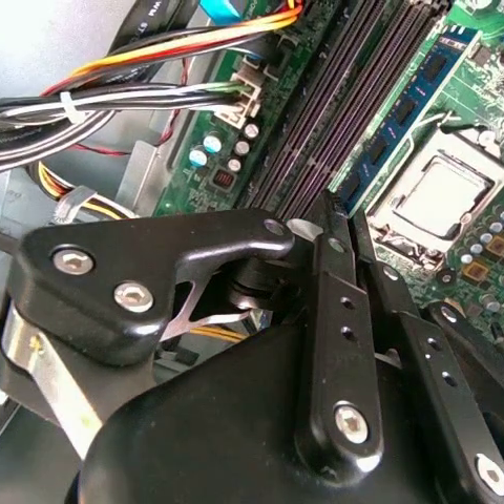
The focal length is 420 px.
Which direction must the processor socket be moved, horizontally, to be centred in the photograph? -> left
the spot where the processor socket at [444, 188] is: what camera-relative move (left/right, up/down, forward/back) gets the motherboard at [488, 160] there? A rough figure will do. -> 19 mm to the left; 12 mm down; 6 mm forward
Is the processor socket narrow enough to go between the gripper's fingers at their full opening of 100 mm? -> yes
